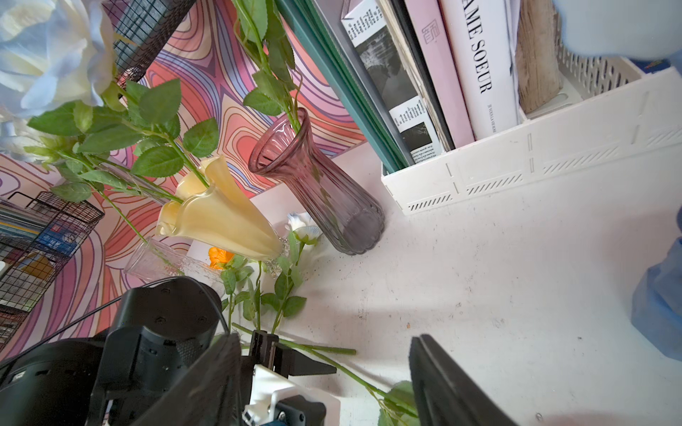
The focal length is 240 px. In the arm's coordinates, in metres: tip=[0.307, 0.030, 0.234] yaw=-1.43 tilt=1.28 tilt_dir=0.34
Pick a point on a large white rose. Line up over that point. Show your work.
Large white rose: at (55, 34)
Spot straight below the gripper: (456, 411)
Gap right in the image ≈ -0.092 m
Gap up in the image ≈ 0.128 m
Image right, in the arm's axes = (cos(yaw), sin(yaw)) = (cos(-1.43), sin(-1.43)) = (0.140, -0.990)
Image up, in the arm's axes = (-sin(yaw), cos(yaw)) = (0.990, 0.140)
Move = gap right × image right + gap up × image up = -0.092 × (0.140, -0.990) + 0.128 × (0.990, 0.140) = (0.114, 0.109) m
Goal = tip + move = (0.307, 0.030) + (0.114, 0.109) = (0.421, 0.139) m
Length of the move = √(0.114² + 0.109²) = 0.158 m
Lined up before moving (within 0.02 m)? 0.158 ≥ 0.02, so no
